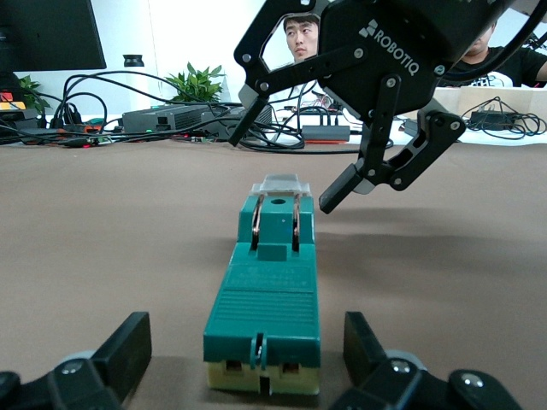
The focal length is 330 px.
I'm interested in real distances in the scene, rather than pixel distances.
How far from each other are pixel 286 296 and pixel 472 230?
199mm

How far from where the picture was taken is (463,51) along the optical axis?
0.180 meters

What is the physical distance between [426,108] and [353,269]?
0.119 m

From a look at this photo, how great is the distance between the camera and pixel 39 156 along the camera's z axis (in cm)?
56.1

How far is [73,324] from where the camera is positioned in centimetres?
16.9

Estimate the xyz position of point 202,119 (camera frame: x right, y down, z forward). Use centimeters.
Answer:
(-15.5, -19.0, 70.2)

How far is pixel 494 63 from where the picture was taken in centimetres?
20.7

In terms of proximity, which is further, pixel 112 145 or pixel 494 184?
pixel 112 145

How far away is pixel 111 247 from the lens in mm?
247

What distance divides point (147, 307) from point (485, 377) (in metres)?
0.157

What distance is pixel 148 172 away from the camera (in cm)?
45.0

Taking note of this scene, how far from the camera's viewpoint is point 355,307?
0.178 m

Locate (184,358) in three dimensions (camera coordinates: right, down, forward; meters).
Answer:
(-0.041, 0.067, 0.147)

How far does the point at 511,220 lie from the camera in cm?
28.0

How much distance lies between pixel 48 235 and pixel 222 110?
0.522 m

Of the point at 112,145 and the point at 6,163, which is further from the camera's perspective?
the point at 112,145

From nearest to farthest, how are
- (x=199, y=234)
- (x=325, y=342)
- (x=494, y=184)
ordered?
(x=325, y=342), (x=199, y=234), (x=494, y=184)

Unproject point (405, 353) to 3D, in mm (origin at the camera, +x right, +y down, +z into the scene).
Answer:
(56, 62, 142)

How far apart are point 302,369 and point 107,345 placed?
0.237 feet

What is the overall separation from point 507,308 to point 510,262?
5.7 centimetres

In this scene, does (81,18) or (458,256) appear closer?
(458,256)

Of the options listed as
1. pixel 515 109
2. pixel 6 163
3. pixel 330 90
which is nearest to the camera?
pixel 330 90

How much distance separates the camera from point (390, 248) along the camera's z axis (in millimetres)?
240
